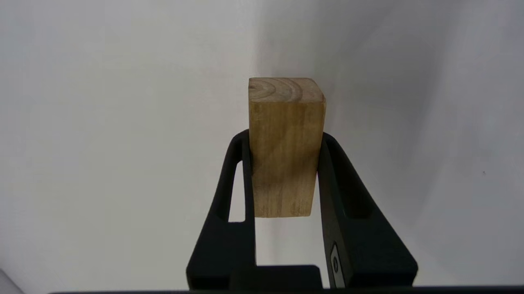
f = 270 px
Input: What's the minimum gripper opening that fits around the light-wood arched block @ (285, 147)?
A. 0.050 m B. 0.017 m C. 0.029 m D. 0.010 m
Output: C
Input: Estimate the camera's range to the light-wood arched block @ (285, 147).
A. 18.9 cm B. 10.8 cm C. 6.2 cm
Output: B
